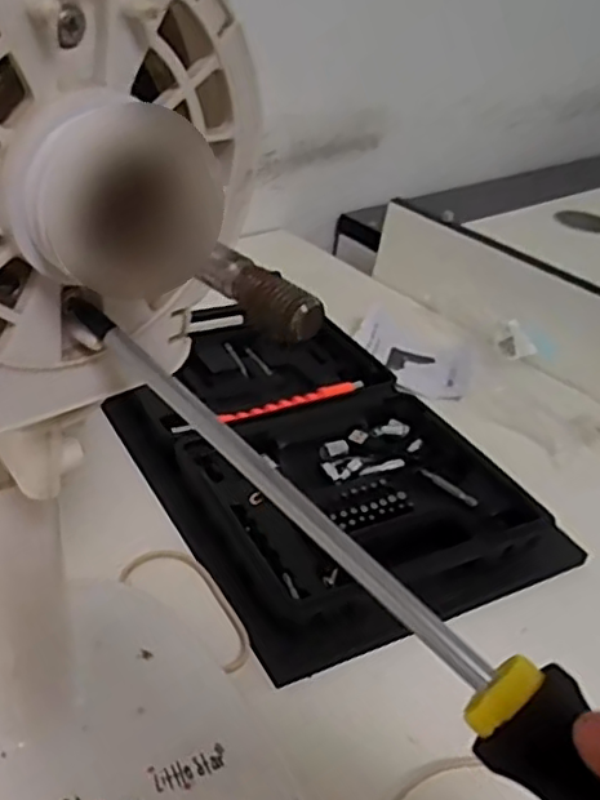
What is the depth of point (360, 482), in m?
0.549
